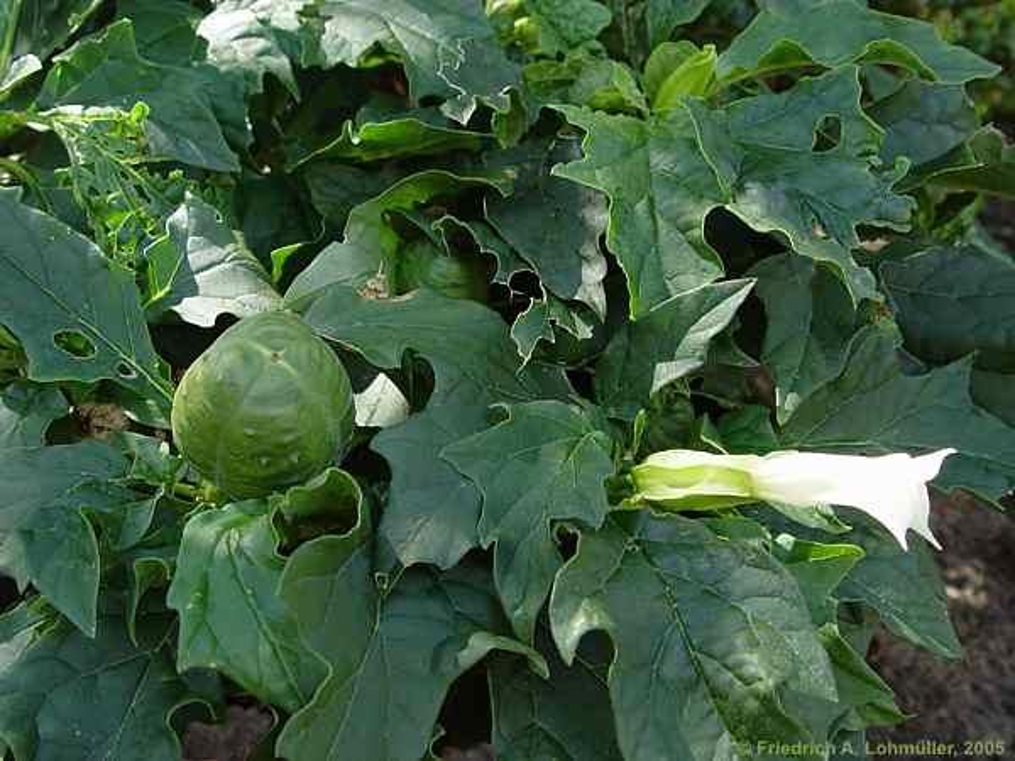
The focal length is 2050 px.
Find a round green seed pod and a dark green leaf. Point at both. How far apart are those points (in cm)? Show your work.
Round green seed pod: pixel (264, 406), depth ≈ 50.0 cm
Dark green leaf: pixel (449, 413), depth ≈ 53.3 cm
Difference in the image plane ≈ 4.4 cm
Depth difference = 53.3 − 50.0 = 3.3 cm
Total distance = √(difference in the image plane² + depth difference²) = √(4.4² + 3.3²) = 5.5 cm
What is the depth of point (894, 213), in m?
0.566
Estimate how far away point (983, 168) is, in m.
0.635
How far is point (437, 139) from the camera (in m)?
0.593
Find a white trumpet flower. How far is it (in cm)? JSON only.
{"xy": [797, 484], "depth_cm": 48.8}
